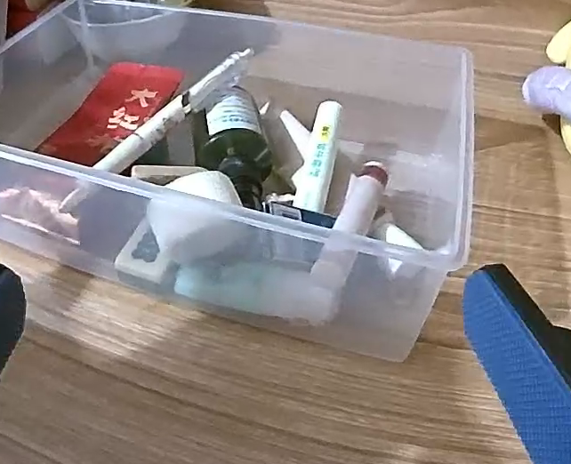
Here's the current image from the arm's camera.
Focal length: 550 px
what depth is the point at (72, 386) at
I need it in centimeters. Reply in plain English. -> Around 21.8 cm.
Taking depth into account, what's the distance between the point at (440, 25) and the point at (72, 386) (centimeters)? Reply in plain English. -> I get 35.3 cm.
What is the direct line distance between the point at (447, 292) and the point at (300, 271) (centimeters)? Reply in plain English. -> 9.4 cm or so.
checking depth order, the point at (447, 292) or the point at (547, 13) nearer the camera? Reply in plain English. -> The closer one is the point at (447, 292).
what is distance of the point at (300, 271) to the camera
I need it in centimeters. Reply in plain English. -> Close to 20.4 cm.
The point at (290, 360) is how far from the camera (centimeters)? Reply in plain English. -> It's roughly 23.4 cm from the lens.
